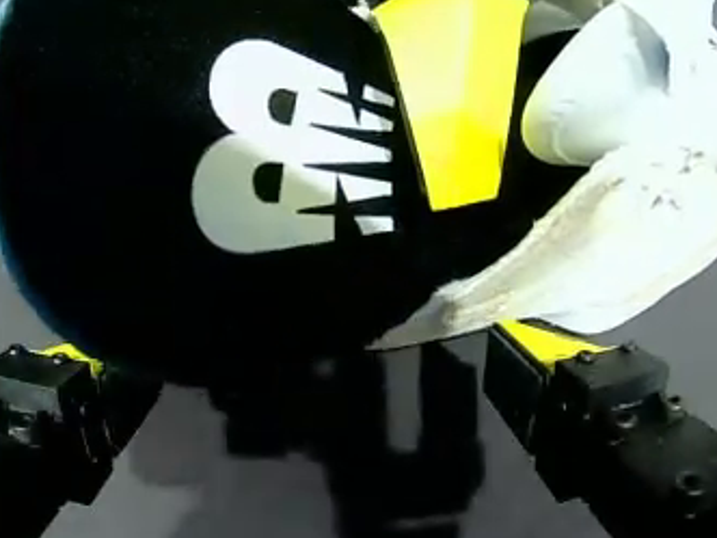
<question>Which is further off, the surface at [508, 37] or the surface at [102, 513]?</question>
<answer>The surface at [102, 513]</answer>
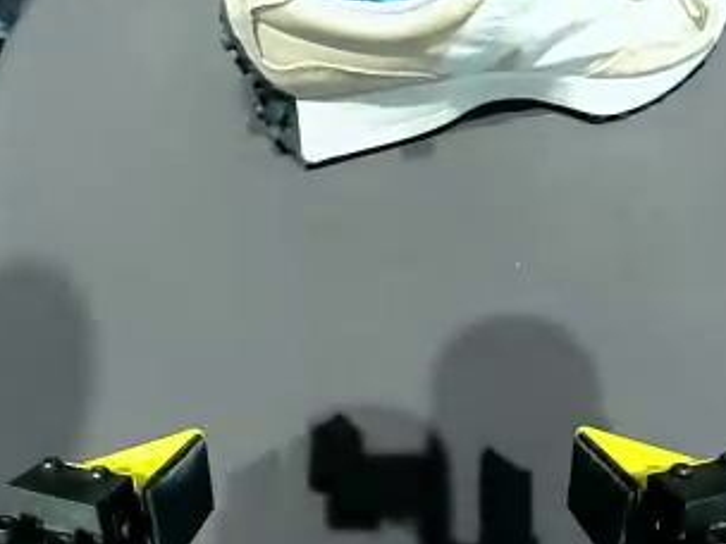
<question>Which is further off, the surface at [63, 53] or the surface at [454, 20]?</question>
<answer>The surface at [63, 53]</answer>
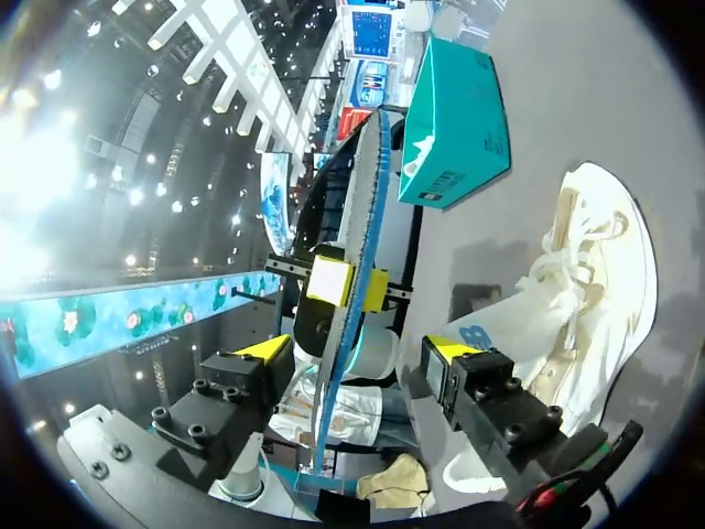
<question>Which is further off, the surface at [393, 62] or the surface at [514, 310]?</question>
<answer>The surface at [393, 62]</answer>
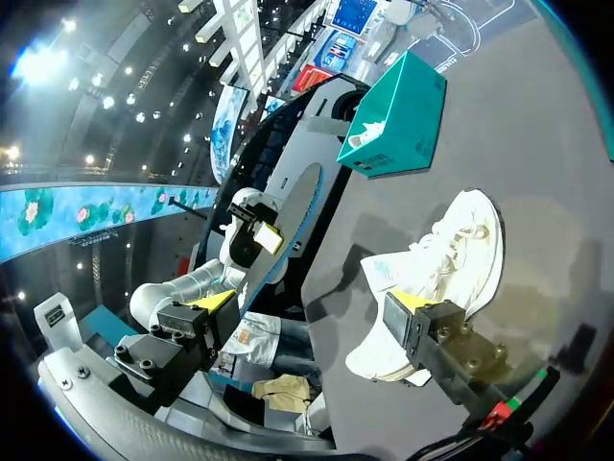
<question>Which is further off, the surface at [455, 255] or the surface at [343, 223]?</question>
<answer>The surface at [343, 223]</answer>
